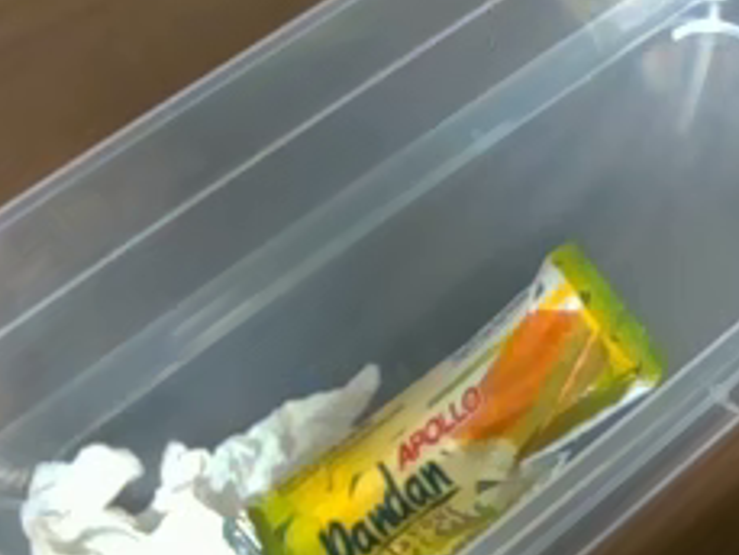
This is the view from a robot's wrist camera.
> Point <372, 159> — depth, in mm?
342
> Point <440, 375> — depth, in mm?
313
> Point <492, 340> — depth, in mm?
317
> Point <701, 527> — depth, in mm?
305
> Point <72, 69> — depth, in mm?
405
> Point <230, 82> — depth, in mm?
267
